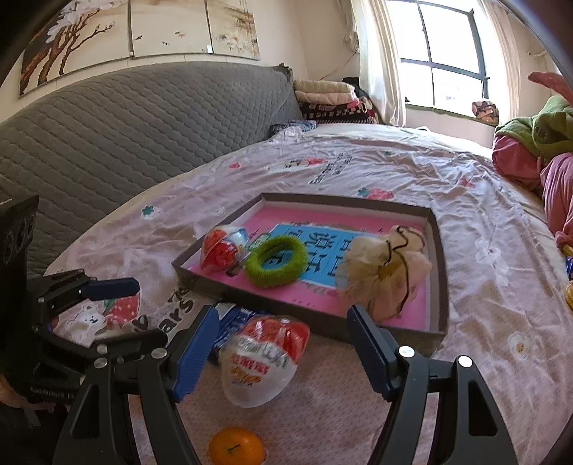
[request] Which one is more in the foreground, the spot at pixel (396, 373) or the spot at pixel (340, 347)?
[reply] The spot at pixel (396, 373).
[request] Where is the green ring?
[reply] It is in the pink-lined tray, next to a clear bag with beige contents.
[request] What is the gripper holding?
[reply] Nothing that can be seen
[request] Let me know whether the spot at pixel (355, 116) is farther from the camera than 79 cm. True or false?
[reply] True.
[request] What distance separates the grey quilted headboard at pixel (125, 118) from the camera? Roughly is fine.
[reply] 54 cm.
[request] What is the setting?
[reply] It is a bedroom, with things laid on a bed with a patterned cover.
